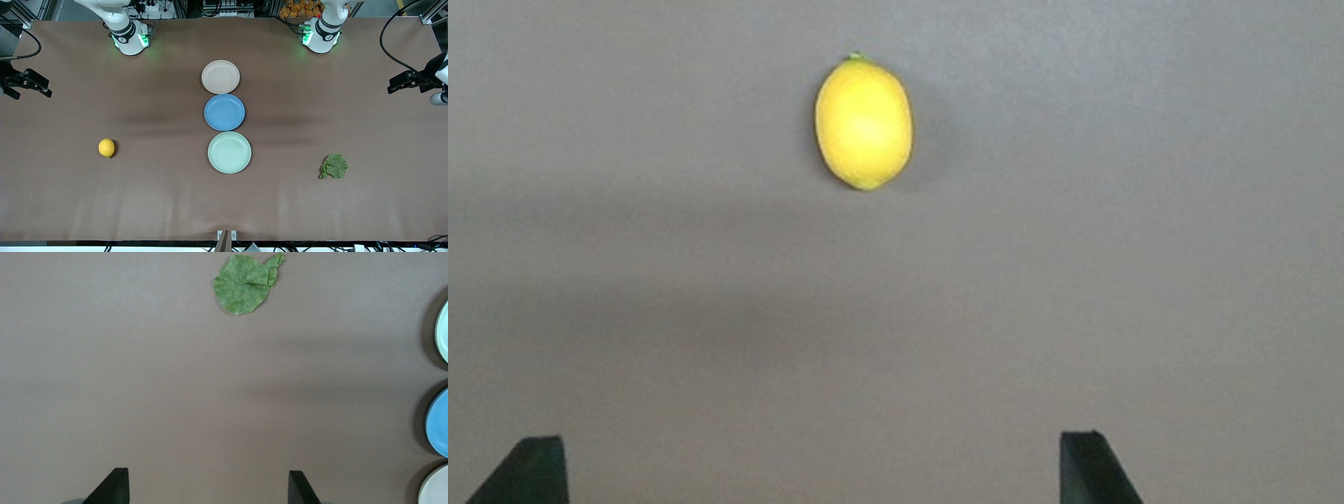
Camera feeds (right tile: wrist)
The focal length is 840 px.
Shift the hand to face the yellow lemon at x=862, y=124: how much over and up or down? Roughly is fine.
Right: 9 millimetres and up: 26 millimetres.

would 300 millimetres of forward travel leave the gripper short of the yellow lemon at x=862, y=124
Yes.

